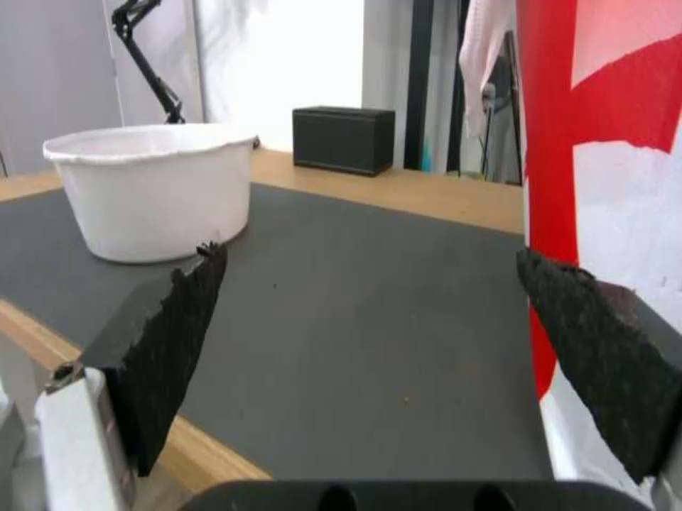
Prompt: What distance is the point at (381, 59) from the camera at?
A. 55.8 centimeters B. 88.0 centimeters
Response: B

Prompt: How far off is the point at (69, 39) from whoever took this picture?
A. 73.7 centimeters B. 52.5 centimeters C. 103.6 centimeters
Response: C

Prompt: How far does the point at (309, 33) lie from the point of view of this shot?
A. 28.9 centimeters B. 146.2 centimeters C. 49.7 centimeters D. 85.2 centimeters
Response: D

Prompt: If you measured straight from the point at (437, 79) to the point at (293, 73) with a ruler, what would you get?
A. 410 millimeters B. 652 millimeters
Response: B

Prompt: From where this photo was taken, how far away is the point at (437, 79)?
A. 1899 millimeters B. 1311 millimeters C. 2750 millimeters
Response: B

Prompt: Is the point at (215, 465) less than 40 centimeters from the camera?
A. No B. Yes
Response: B

